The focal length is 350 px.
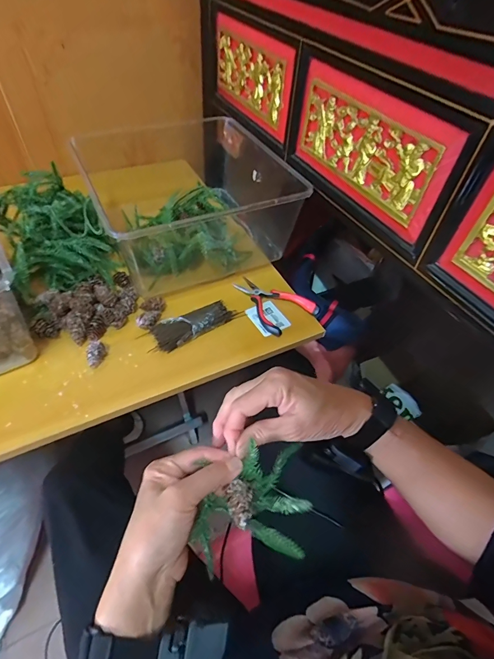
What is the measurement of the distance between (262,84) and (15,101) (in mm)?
450

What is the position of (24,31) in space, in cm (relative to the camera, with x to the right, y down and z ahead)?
(-36.2, -48.6, 57.6)

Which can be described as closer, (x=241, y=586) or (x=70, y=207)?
(x=241, y=586)

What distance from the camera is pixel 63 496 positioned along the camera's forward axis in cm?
46.3

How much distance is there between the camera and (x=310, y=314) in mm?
548

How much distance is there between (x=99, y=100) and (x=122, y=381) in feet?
1.946

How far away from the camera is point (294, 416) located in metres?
0.310

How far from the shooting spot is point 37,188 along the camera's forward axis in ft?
1.755

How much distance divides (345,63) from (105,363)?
1.545 feet

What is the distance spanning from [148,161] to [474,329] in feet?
2.505

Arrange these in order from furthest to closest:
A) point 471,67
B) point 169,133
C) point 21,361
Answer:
point 169,133 > point 21,361 > point 471,67

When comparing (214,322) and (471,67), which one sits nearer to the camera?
(471,67)

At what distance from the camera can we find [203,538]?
0.495 m

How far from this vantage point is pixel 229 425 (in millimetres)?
311

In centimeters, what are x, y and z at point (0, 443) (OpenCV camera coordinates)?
(-27.7, 12.8, 39.8)

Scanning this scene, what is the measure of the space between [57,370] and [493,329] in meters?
0.506

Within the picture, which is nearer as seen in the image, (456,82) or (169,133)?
(456,82)

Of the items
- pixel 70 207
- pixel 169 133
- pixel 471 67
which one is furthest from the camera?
pixel 169 133

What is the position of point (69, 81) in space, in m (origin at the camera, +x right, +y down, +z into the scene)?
(-0.327, -0.457, 0.653)

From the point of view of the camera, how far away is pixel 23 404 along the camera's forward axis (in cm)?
42.6

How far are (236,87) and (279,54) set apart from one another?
15.0 cm

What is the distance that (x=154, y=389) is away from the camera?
45.7cm

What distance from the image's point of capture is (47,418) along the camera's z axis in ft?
1.370
